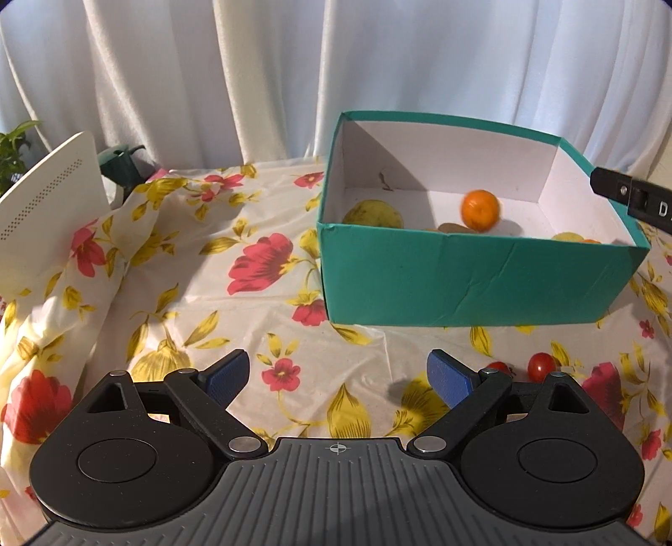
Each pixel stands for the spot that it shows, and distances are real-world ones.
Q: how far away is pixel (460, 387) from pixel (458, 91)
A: about 436 millimeters
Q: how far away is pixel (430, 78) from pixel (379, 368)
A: about 382 millimeters
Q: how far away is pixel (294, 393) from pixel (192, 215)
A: about 281 millimeters
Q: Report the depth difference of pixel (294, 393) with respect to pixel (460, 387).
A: about 129 millimeters
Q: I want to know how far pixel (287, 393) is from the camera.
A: about 232 millimeters
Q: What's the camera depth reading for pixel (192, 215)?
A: about 385 millimeters
